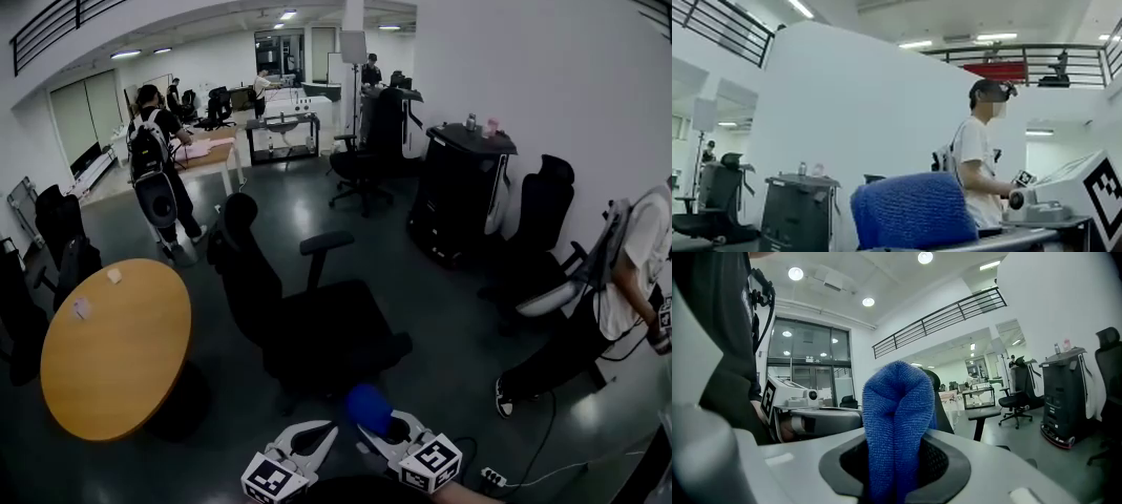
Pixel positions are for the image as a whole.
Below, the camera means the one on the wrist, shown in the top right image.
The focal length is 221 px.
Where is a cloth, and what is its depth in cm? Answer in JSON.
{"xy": [914, 213], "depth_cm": 14.5}
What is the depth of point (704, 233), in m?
1.667
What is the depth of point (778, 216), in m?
1.776
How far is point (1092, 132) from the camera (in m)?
3.557
